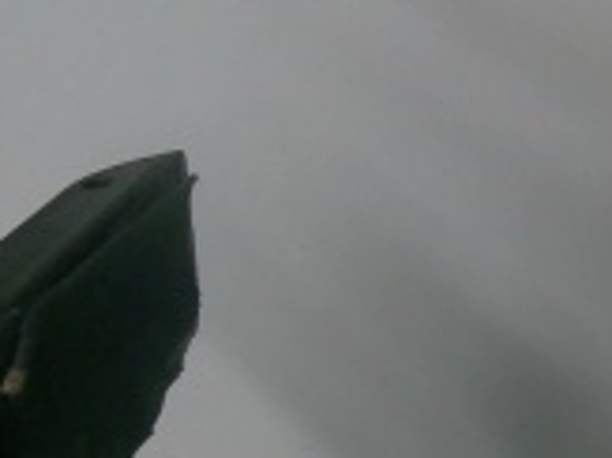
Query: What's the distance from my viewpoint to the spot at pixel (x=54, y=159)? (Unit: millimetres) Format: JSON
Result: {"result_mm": 207}
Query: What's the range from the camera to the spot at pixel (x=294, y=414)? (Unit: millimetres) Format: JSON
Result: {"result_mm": 173}
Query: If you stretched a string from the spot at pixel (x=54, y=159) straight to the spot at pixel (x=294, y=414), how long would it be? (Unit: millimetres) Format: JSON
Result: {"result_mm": 86}
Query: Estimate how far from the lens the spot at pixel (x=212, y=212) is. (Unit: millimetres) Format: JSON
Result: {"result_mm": 193}
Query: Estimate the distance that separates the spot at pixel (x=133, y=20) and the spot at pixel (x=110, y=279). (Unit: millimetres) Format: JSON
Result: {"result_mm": 156}
